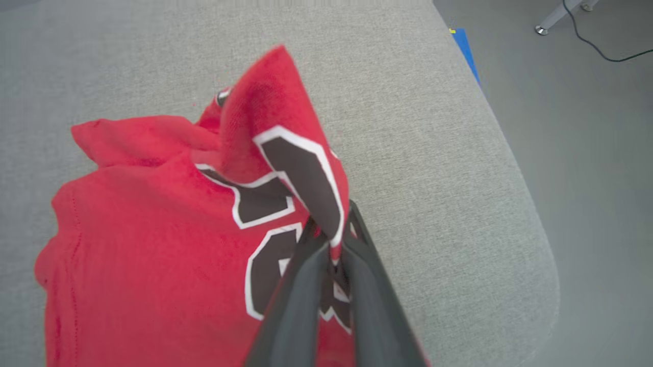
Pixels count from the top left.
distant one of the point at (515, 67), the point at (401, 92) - the point at (515, 67)
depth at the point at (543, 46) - 93.0 centimetres
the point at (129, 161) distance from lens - 17.8 centimetres
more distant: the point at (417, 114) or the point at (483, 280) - the point at (417, 114)
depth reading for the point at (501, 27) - 94.9 centimetres
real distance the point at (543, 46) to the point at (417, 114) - 114.3 centimetres
